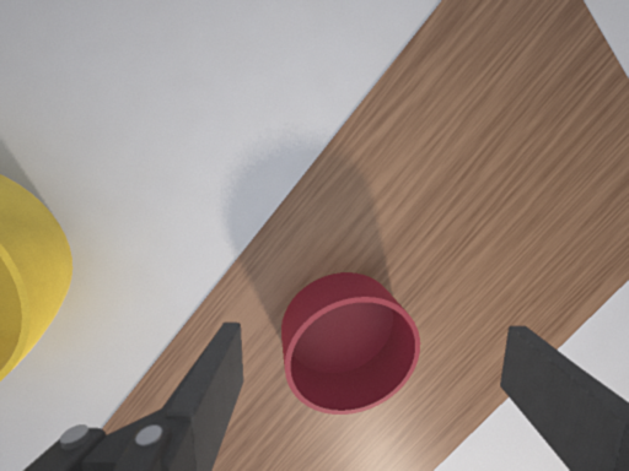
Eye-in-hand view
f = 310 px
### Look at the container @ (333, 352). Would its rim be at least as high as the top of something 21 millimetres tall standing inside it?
Yes.

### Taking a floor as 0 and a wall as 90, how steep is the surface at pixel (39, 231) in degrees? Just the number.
81

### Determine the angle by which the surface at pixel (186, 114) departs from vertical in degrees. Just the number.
90

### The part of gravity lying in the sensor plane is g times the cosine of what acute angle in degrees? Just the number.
69

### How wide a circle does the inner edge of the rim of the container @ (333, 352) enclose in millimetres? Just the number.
86

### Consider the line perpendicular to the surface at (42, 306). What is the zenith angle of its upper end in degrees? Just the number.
87

